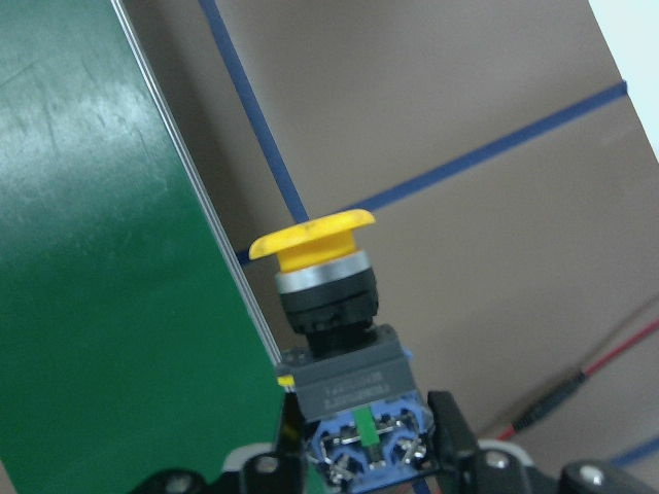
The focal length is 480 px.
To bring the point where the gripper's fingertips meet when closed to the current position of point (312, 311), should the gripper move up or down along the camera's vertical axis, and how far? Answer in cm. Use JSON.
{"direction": "up", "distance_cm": 4.1}

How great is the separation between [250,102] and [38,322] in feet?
0.59

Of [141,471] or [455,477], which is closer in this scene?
[455,477]

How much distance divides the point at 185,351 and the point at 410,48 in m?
0.23

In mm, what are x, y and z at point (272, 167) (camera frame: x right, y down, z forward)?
(-42, -50, 313)

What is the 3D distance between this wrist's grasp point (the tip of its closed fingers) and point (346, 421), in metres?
0.03

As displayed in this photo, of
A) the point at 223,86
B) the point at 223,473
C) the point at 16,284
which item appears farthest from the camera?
the point at 223,86

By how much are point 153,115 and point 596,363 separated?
313 mm

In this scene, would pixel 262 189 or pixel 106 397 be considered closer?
pixel 106 397

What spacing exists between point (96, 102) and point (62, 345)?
0.411 ft

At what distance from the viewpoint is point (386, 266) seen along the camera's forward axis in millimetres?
314

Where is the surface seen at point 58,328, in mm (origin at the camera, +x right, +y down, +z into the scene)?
(-141, 43, 242)

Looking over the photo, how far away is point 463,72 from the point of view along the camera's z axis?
0.32 meters

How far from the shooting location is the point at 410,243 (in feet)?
1.03

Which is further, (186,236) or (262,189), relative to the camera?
(262,189)

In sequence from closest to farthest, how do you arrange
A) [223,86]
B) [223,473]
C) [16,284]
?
1. [223,473]
2. [16,284]
3. [223,86]

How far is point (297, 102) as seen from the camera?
0.31 metres

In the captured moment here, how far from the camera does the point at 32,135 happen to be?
0.24m

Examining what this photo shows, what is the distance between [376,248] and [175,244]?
0.13 metres

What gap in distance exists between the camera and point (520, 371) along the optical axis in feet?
1.04

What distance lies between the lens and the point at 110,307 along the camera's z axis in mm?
243

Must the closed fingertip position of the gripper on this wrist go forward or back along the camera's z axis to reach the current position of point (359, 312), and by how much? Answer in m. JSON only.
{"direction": "back", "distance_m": 0.021}

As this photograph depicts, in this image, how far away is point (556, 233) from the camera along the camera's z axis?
316 mm

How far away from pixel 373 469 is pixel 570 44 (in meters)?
0.30

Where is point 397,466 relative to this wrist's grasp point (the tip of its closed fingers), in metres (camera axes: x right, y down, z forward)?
(0.007, 0.004, -0.024)

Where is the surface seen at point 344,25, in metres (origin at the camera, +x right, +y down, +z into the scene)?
(0.006, -0.144, 0.313)

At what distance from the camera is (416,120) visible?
314mm
